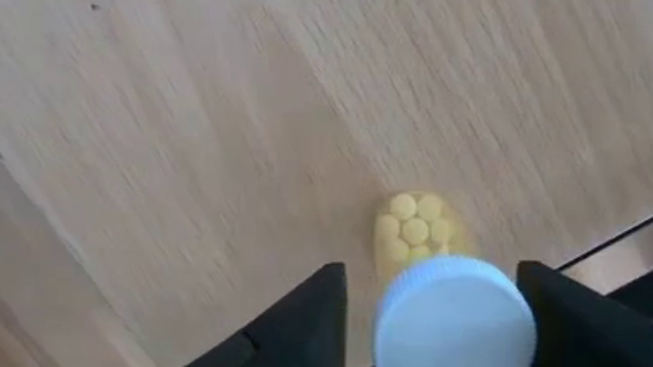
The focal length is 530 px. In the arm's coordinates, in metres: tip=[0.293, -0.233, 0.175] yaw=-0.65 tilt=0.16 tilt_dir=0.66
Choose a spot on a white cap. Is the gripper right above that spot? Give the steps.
White cap: at (453, 337)
Going straight down, the gripper lands at: (440, 281)
Error right in the image ≈ -0.001 m
Error up in the image ≈ 0.000 m
Image right, in the arm's axes = (cos(yaw), sin(yaw)) = (cos(-0.65), sin(-0.65)) = (0.796, -0.605)
Image up, in the arm's axes = (-sin(yaw), cos(yaw)) = (0.605, 0.796)
Move = error right × image right + error up × image up = -0.001 × (0.796, -0.605) + 0.000 × (0.605, 0.796) = (-0.001, 0.001) m
Goal = tip + move = (0.293, -0.233) + (-0.001, 0.001) = (0.292, -0.232) m
Distance to move = √((-0.001)² + 0.001²) = 0.001 m
Lined up (within 0.02 m)? 0.001 < 0.02, so yes
